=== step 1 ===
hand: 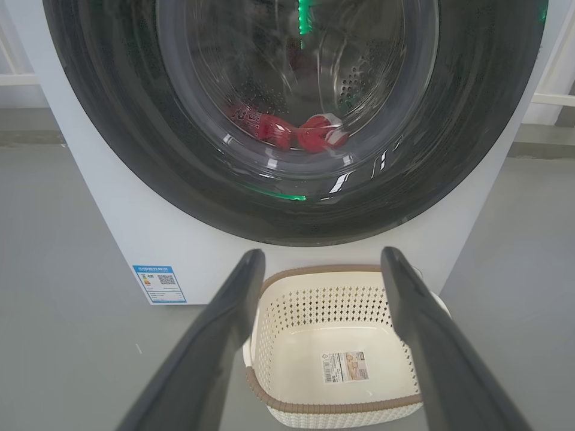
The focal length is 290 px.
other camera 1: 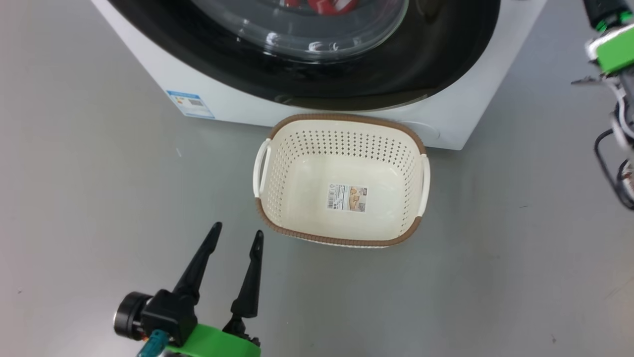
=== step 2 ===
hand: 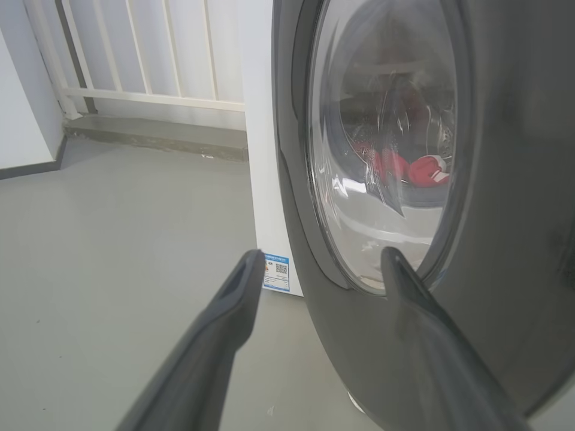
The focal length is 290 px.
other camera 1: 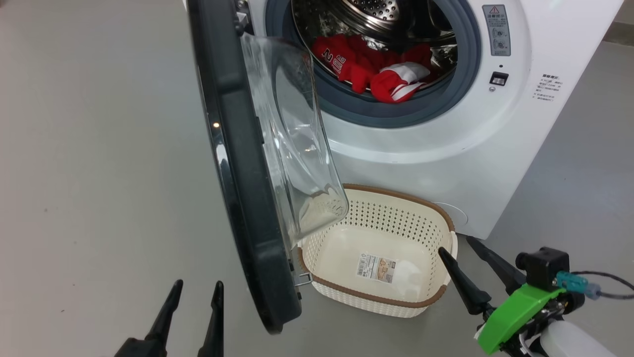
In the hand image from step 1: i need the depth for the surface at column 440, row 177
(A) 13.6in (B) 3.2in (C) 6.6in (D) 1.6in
(A) 13.6in
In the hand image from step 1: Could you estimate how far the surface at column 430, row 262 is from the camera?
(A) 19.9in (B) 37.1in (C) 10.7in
(A) 19.9in
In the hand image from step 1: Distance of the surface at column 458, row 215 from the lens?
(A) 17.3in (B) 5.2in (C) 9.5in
(A) 17.3in
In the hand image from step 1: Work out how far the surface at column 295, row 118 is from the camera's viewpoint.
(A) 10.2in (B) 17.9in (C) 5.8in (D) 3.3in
(B) 17.9in
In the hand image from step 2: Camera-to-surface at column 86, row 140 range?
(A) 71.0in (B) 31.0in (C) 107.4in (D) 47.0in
(A) 71.0in
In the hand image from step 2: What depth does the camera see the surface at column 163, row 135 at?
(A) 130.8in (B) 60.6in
(B) 60.6in
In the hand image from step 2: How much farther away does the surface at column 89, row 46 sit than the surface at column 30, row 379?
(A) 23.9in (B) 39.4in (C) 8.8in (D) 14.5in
(B) 39.4in
